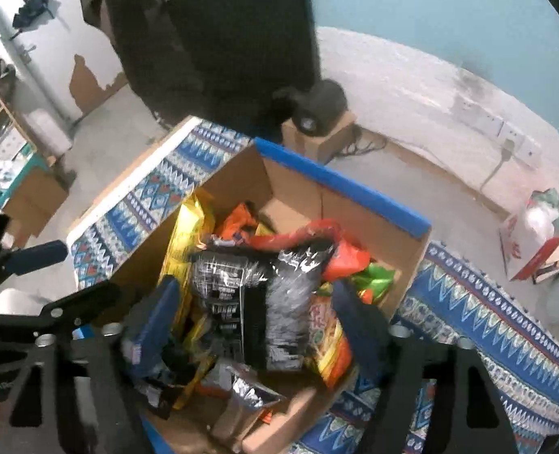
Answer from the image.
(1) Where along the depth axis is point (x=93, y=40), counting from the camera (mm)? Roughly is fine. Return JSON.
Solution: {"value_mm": 1246}
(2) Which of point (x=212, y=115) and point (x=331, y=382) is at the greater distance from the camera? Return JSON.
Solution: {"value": "point (x=212, y=115)"}
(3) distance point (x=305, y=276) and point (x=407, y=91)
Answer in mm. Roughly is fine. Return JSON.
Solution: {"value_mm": 760}
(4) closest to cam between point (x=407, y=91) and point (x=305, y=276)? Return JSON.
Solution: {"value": "point (x=305, y=276)"}
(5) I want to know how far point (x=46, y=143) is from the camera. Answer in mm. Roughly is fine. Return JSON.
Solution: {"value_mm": 1123}
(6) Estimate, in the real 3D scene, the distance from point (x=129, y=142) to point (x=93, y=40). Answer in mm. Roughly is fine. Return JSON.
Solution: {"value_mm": 1343}
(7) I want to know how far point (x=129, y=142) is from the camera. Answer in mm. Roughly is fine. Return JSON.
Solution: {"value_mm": 1187}
